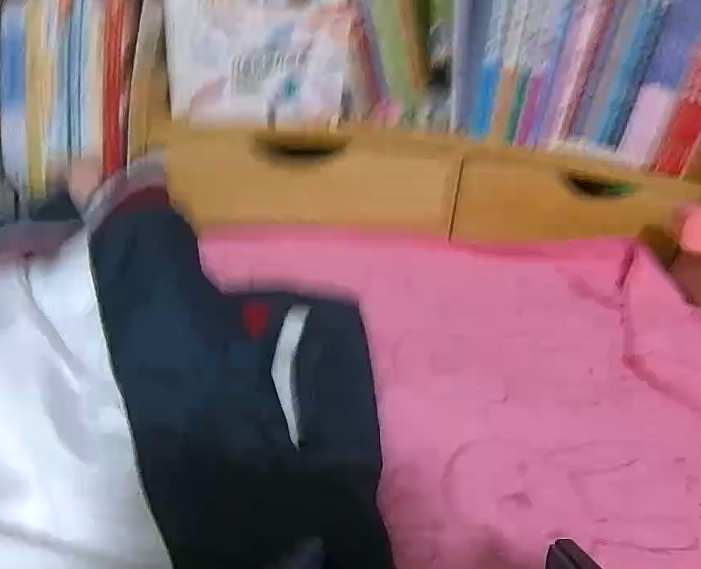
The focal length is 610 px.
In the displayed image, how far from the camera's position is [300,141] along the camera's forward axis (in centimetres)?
44.4

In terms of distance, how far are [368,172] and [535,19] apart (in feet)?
0.590

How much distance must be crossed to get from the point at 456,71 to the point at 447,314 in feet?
0.717

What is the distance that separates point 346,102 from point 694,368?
304mm

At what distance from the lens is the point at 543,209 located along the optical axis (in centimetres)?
46.5

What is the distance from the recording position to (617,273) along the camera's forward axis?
441 millimetres

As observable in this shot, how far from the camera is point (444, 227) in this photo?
469 mm

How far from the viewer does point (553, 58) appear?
0.451m

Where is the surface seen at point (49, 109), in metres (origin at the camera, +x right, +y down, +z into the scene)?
(-0.249, -0.154, 0.449)

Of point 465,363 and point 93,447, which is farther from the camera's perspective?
point 465,363

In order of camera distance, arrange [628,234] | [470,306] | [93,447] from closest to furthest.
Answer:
[93,447]
[470,306]
[628,234]

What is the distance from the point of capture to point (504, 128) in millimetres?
470

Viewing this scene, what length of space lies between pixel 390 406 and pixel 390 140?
250 mm

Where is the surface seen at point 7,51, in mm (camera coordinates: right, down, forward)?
(-285, -205, 425)

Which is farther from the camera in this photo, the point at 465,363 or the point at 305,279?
the point at 305,279

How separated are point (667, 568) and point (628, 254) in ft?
1.011

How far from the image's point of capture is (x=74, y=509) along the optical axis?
174mm

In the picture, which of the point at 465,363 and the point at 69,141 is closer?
the point at 465,363

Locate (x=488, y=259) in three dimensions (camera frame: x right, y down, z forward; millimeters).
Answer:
(107, -21, 474)

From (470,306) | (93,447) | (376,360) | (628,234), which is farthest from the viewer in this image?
(628,234)

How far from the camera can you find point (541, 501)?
0.223 meters

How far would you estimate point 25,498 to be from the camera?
0.579ft

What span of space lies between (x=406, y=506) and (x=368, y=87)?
34.3 cm
